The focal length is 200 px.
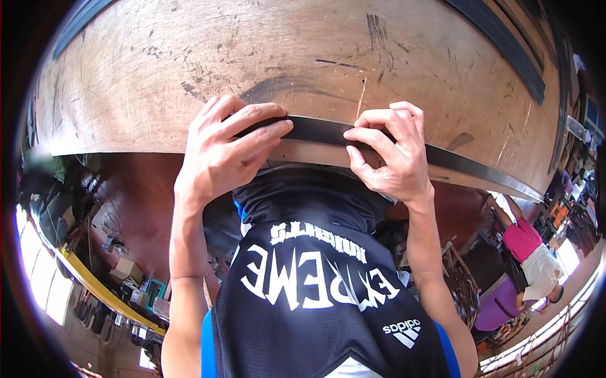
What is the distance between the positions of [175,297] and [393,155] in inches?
14.87

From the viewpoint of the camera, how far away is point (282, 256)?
0.896 feet

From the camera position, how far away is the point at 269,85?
0.19m

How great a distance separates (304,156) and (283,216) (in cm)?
14.4

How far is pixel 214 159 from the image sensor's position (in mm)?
158

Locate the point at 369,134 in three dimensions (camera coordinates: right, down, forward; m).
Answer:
(0.058, -0.058, 0.191)

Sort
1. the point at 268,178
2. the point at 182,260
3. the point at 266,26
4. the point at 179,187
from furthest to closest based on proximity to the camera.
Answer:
1. the point at 268,178
2. the point at 182,260
3. the point at 179,187
4. the point at 266,26

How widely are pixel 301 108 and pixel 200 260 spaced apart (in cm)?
30.2

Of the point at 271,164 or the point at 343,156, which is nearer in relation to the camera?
the point at 343,156

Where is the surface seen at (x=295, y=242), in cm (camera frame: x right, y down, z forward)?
(-2.7, 7.9, 28.2)

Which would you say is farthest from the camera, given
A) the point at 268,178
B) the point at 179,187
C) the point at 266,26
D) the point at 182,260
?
the point at 268,178

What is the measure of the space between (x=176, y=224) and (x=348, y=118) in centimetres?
27.3

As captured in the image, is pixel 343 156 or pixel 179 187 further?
pixel 343 156

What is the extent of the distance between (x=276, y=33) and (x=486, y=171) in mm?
442

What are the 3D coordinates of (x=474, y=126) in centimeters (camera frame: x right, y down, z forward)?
(26.9, -10.7, 23.0)

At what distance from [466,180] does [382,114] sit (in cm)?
26.5

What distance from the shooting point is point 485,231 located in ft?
6.61

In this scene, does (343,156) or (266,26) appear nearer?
(266,26)

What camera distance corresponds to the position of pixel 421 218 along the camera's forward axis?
0.26 meters

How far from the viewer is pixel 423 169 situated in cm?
21.2

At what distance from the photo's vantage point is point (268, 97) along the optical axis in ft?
0.66

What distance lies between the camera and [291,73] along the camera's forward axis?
0.616 feet

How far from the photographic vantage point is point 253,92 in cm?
19.6
